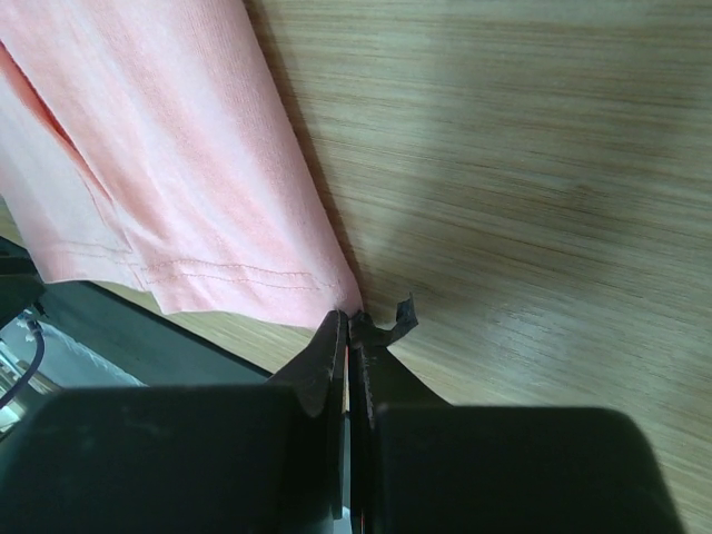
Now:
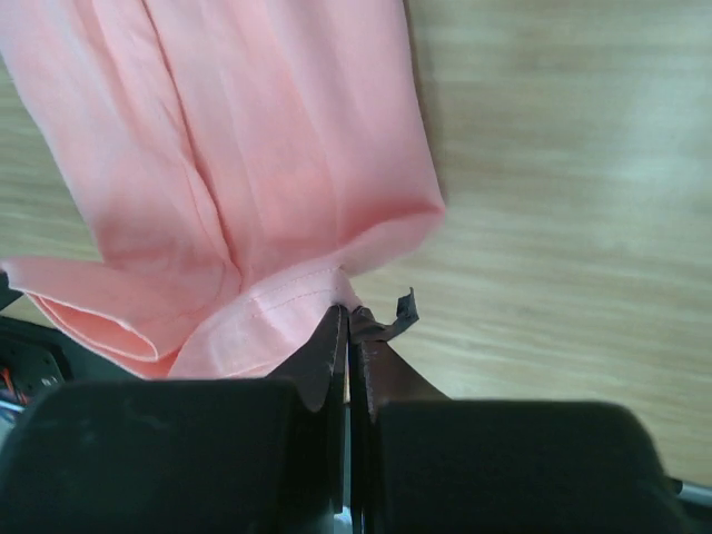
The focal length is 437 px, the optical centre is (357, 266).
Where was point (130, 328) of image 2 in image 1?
out of view
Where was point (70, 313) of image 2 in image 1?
out of view
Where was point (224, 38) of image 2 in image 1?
out of view
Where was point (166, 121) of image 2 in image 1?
out of view
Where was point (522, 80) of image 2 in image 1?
out of view
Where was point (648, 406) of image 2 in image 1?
hidden
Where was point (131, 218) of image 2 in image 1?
out of view
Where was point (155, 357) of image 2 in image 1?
out of view
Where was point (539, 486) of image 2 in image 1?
on the gripper
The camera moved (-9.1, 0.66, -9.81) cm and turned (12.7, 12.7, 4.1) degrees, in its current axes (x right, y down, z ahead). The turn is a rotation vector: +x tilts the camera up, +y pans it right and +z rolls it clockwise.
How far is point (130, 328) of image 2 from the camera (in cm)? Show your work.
Match in image 1: out of view, so can't triangulate
Estimated depth ≈ 20.5 cm
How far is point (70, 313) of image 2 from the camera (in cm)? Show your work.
Match in image 1: out of view, so can't triangulate
Estimated depth ≈ 21.7 cm
